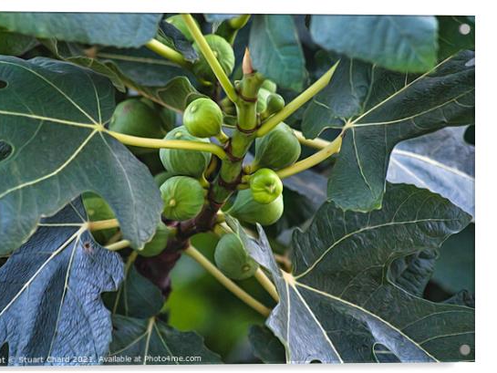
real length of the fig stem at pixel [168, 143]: 3 inches
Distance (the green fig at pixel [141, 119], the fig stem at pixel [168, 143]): 3 inches
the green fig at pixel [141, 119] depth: 31 inches
